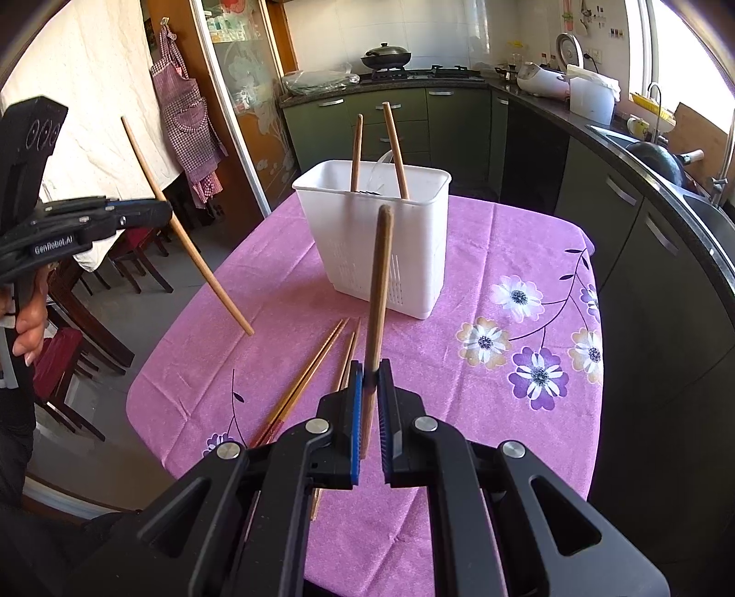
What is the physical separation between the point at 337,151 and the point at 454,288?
1647mm

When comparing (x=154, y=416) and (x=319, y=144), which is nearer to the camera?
(x=154, y=416)

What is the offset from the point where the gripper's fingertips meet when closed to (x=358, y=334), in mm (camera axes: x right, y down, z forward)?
(-8, -1, 194)

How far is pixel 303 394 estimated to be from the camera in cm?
28.6

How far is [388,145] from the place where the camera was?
5.222 feet

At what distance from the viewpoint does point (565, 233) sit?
380 millimetres

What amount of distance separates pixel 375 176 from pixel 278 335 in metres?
0.22

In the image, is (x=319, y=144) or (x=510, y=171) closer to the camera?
(x=510, y=171)

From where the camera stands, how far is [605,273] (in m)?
0.59

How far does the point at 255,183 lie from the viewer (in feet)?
4.05

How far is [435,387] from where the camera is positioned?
0.881ft

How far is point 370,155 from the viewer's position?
65.19 inches

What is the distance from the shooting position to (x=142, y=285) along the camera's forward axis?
5.802ft

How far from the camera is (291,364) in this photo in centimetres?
31.1

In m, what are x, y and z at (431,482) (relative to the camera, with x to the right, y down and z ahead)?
(0.018, 0.047, 0.062)

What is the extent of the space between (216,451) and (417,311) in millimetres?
268

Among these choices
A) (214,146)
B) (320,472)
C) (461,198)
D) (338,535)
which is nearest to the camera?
(320,472)

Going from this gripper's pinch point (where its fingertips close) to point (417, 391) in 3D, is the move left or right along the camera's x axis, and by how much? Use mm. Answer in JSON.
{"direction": "right", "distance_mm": 52}

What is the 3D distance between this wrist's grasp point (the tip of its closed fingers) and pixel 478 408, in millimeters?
172

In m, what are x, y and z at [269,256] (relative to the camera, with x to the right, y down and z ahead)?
(-0.158, -0.077, 0.448)

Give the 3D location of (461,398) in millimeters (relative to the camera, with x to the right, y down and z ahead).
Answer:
(95, 93, 254)

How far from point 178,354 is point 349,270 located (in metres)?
0.28

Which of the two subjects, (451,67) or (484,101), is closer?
(484,101)

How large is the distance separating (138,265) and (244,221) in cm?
128.4

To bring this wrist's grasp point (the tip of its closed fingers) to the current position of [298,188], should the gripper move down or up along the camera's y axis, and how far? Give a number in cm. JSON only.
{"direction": "up", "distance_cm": 14.6}

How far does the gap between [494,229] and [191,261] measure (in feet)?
6.72

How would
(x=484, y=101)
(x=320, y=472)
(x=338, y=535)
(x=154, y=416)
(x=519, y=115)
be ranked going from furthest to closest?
(x=484, y=101), (x=519, y=115), (x=154, y=416), (x=338, y=535), (x=320, y=472)
